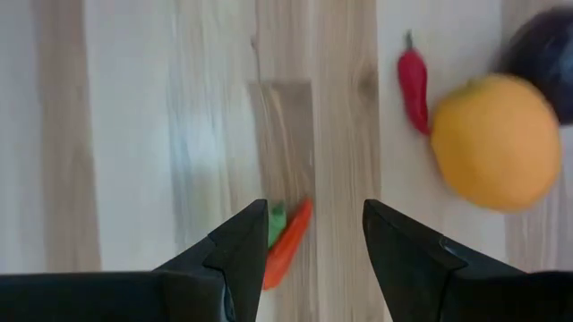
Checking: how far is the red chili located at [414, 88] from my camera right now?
roughly 179 mm
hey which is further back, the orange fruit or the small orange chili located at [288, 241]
the small orange chili
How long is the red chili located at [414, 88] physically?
roughly 64 mm
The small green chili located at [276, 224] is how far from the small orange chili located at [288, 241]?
roughly 13 mm
